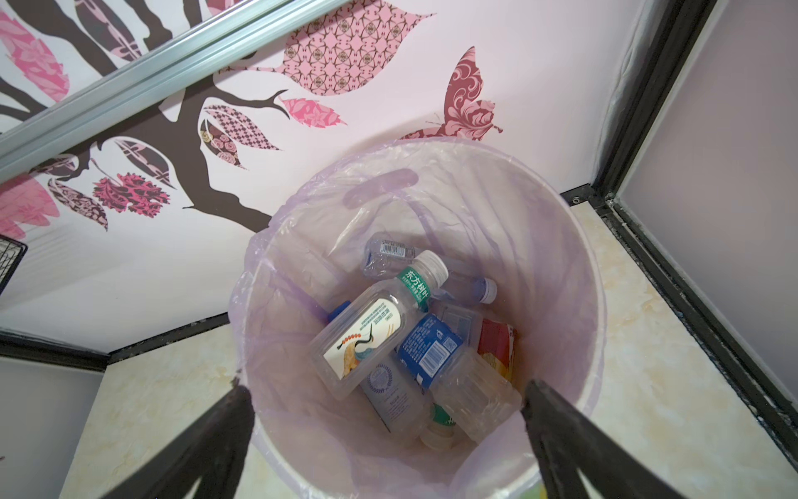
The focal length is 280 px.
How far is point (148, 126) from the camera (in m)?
0.332
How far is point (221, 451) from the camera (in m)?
0.079
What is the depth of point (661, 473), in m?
0.317
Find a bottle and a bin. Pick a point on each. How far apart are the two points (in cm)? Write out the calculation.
Bottle: pixel (375, 323), depth ≈ 26.6 cm
Bin: pixel (453, 196), depth ≈ 29.9 cm
Gap across the image ≈ 14.3 cm
Depth gap = 29.9 - 26.6 = 3.3 cm
Straight-line distance = √(gap across the image² + depth gap²) = √(14.3² + 3.3²) = 14.7 cm
